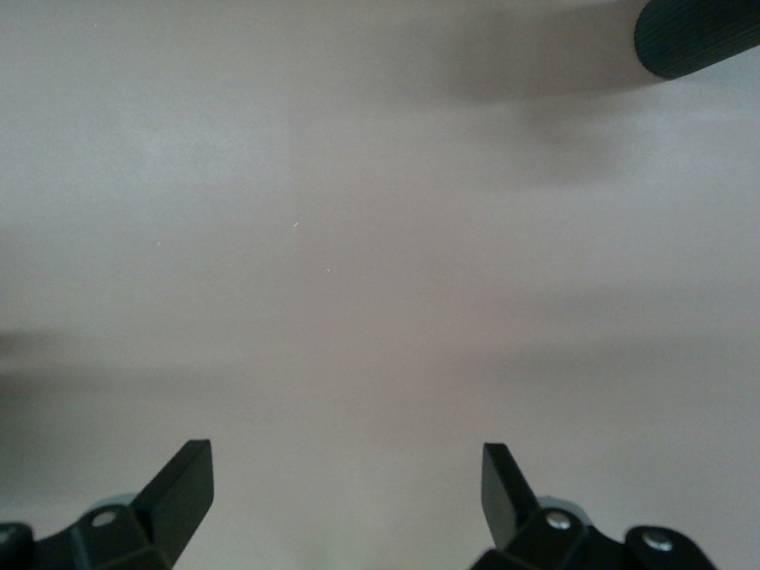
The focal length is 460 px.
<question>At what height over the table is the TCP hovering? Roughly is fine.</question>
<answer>~418 millimetres.</answer>
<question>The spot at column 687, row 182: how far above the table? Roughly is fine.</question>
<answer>~0 millimetres.</answer>
